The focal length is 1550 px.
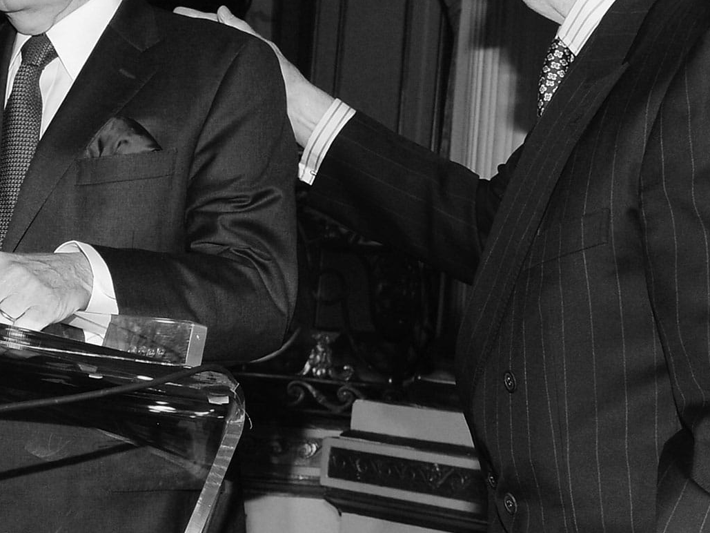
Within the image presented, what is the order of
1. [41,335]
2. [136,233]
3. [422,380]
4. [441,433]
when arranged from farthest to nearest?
[422,380]
[441,433]
[136,233]
[41,335]

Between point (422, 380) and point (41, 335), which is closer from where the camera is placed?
point (41, 335)

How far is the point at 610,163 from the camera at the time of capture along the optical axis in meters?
1.39

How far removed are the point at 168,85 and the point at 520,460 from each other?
68cm

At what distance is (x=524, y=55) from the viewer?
446 centimetres

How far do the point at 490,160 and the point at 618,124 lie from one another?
3.07 meters

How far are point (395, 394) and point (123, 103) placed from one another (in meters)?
2.93

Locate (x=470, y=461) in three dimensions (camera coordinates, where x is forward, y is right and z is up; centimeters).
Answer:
(389, 28, -48)

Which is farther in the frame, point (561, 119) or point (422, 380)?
point (422, 380)

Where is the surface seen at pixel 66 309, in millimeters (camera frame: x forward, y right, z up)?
(1411, -265, -40)

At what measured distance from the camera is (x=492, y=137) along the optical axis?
448 centimetres

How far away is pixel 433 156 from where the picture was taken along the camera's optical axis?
2024mm

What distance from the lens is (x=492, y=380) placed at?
4.83ft

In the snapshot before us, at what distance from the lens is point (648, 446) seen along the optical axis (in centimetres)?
136

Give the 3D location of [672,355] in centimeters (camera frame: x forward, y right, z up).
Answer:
(130, 26, -7)

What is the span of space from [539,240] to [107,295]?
1.41 feet

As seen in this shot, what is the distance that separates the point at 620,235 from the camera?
1379mm

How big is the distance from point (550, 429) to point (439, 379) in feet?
12.7

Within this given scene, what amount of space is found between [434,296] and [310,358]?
1.42 feet

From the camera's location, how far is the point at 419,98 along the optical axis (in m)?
8.78

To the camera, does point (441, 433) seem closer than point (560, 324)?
No

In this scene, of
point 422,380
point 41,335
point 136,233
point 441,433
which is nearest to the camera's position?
point 41,335

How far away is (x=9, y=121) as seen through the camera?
1.86m
